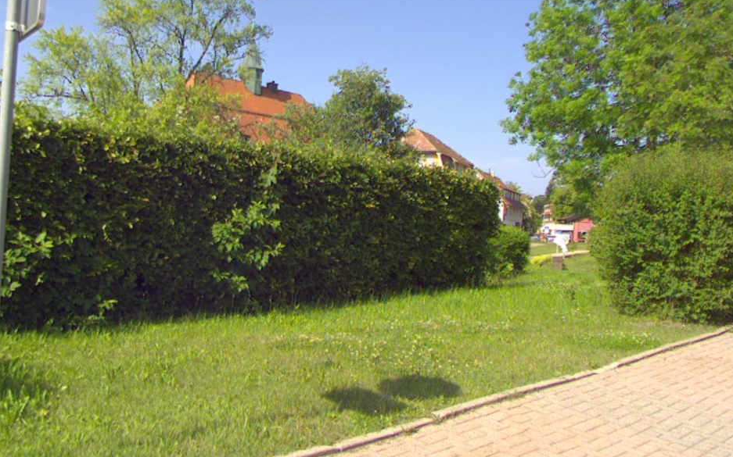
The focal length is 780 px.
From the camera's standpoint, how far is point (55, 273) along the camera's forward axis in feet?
25.1

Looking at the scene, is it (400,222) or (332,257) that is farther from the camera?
(400,222)

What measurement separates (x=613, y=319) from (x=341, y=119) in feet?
68.5

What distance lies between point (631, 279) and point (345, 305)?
3.87 m

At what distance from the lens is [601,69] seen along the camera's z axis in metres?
29.2

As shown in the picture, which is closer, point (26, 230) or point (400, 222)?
point (26, 230)

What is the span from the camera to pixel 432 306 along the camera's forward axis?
10.9 m

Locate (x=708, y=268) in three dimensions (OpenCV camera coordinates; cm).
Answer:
(410, 47, 1055)

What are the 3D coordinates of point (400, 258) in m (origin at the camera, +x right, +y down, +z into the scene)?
(0.50, 0.48, 13.04)

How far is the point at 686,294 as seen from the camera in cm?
1077

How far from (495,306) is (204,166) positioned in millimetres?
4407

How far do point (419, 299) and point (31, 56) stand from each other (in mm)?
31638

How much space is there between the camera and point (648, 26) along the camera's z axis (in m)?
16.2

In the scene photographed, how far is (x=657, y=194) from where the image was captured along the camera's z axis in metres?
10.8

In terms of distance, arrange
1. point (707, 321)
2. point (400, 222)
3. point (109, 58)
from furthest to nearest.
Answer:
point (109, 58), point (400, 222), point (707, 321)

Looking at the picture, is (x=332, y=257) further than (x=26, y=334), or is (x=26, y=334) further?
(x=332, y=257)

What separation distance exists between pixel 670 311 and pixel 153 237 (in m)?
6.63

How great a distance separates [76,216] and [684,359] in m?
6.06

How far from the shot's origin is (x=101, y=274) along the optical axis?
8.04 meters

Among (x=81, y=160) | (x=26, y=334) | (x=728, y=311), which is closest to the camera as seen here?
(x=26, y=334)

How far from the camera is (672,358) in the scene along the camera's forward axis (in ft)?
26.3

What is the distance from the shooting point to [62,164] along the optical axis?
7598 millimetres

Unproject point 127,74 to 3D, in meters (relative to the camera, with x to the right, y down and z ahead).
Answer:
(-12.93, -8.11, 40.78)
